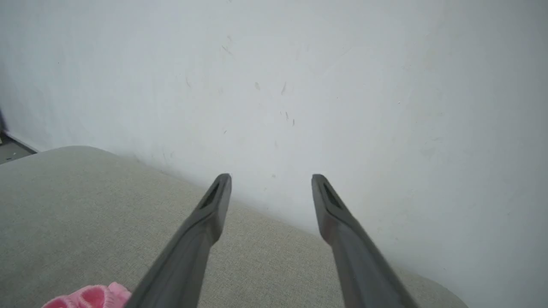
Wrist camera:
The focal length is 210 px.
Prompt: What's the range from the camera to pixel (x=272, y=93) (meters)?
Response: 0.44 m

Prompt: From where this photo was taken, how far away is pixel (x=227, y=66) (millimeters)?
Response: 457 mm

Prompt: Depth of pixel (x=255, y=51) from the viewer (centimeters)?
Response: 42 cm

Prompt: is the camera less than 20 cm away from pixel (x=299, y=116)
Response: No

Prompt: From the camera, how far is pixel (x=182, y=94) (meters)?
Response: 0.54 m

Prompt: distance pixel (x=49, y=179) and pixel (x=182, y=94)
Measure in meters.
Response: 0.33 m

